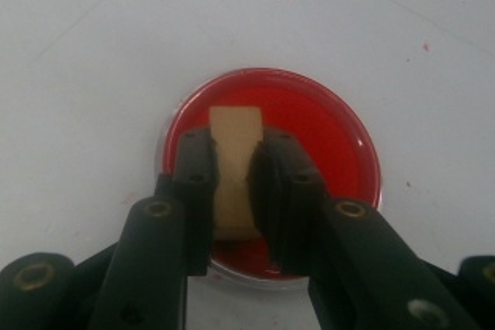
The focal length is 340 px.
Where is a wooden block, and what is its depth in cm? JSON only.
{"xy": [235, 122], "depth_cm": 9.6}
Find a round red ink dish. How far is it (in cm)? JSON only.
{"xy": [303, 109], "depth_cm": 12.7}
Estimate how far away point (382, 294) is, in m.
0.05
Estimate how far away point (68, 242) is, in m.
0.12
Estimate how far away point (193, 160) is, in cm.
8.4
